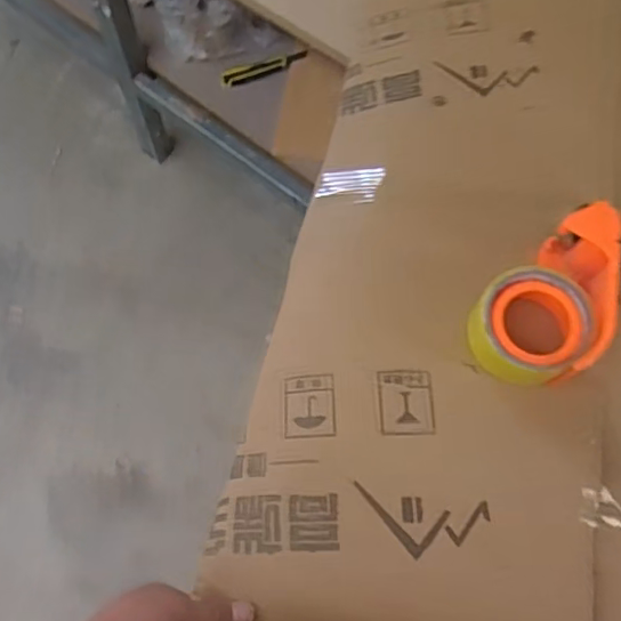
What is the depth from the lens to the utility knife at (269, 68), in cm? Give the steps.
Edge pixels: (220, 77), (307, 55)
Actual span across the line of sight ≈ 18.9 cm
Span in pixels = sqrt((307 - 220)^2 + (77 - 55)^2) = 90 px
Focal length ≈ 650 px
Depth = focal length * actual span / span in pixels = 650 * 18.9 / 90 = 136.5 cm
